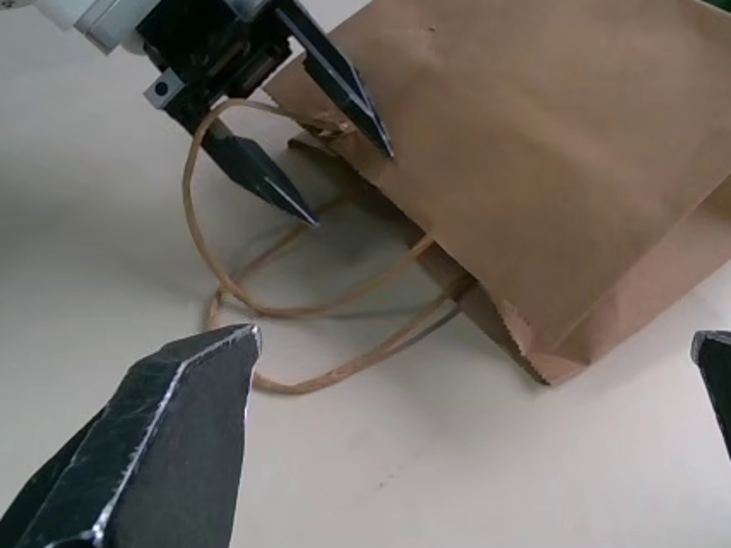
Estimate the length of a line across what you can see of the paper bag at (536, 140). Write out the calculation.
True span ≈ 14.4 cm
Opposite edges: (431, 234), (695, 0)
Span in the image = sqrt((695 - 431)^2 + (234 - 0)^2) = 353 px
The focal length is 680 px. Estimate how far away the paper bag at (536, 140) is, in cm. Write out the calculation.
Depth = focal length * true span / span in the image = 680 * 14.4 / 353 = 27.7 cm
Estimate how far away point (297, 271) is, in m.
0.304
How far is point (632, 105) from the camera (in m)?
0.260
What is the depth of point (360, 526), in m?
0.230
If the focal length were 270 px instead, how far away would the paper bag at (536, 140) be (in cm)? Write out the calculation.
Depth = focal length * true span / span in the image = 270 * 14.4 / 353 = 11.0 cm
